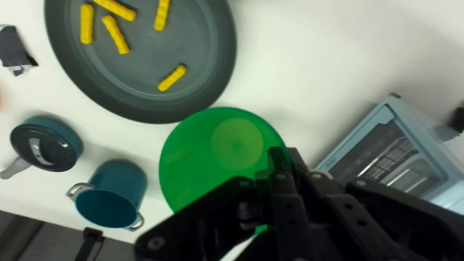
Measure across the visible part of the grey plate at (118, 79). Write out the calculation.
True size ≈ 25.0 cm
Opposite edges: (59, 61), (234, 61)
Size in pixels = 234 - 59 = 175 px
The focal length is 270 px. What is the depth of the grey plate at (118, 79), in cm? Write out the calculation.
Distance from the camera = focal length · true size / size in pixels = 270 · 25.0 / 175 = 38.6 cm
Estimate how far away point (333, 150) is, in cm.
46.1
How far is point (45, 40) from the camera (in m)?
0.390
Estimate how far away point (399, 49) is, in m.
0.380
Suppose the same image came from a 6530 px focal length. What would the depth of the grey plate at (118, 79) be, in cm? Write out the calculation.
Distance from the camera = focal length · true size / size in pixels = 6530 · 25.0 / 175 = 932.9 cm
